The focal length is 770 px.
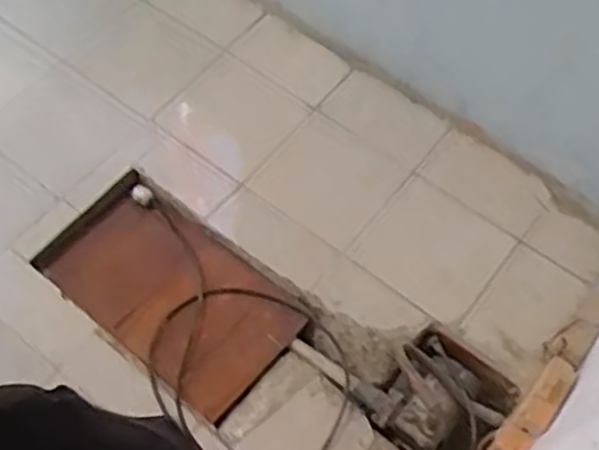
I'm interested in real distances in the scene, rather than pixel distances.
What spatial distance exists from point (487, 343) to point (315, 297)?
388 millimetres

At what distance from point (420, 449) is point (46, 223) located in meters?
0.901

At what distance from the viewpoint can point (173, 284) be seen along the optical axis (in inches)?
64.90

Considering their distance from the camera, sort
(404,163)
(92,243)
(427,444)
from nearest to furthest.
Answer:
(427,444), (92,243), (404,163)

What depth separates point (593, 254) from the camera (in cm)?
182.2

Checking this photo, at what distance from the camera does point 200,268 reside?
1672 mm

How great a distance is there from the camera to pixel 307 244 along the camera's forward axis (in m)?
1.731

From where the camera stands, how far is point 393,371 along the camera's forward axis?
5.259 ft

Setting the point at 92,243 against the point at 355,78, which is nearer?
the point at 92,243

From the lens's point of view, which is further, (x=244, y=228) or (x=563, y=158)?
(x=563, y=158)

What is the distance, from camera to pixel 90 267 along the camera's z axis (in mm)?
1668

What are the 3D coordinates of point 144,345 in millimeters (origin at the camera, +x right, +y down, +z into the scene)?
(-326, 253, 1617)

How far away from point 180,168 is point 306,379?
56.3 centimetres

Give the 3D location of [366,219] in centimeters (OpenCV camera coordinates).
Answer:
(15.5, -1.2, 180.0)

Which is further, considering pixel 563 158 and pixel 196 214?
pixel 563 158

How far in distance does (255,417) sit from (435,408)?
1.161ft

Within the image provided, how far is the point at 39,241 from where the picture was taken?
162.8 cm

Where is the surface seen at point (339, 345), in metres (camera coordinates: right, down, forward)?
(0.083, 0.252, 1.628)

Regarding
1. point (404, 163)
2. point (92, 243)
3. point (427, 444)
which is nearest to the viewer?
point (427, 444)

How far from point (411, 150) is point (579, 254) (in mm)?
459

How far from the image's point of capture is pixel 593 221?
1894 millimetres

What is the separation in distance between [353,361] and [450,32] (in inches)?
36.12

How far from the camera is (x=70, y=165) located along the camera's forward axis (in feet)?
5.828
